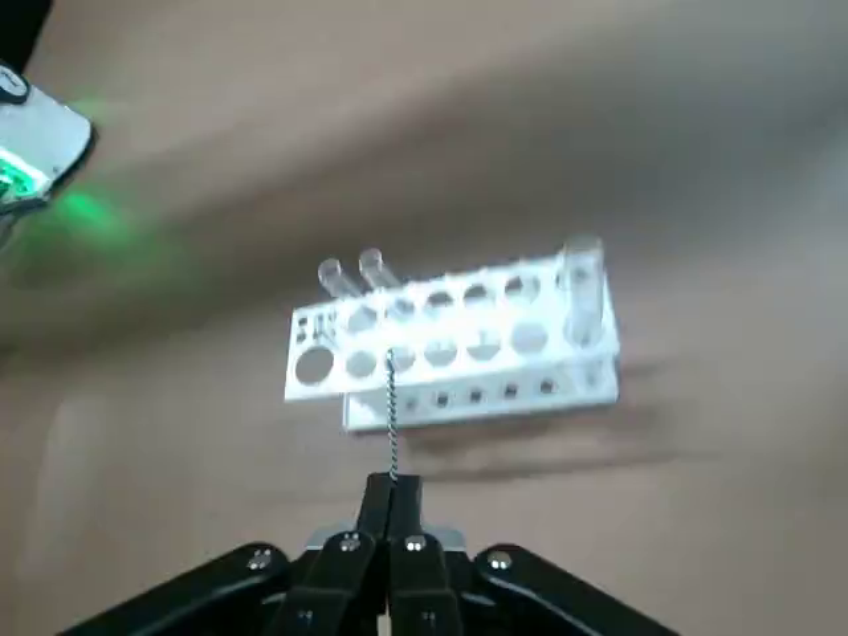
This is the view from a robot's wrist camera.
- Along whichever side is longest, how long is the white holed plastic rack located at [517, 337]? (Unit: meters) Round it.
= 0.22
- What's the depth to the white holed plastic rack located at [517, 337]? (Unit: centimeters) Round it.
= 32
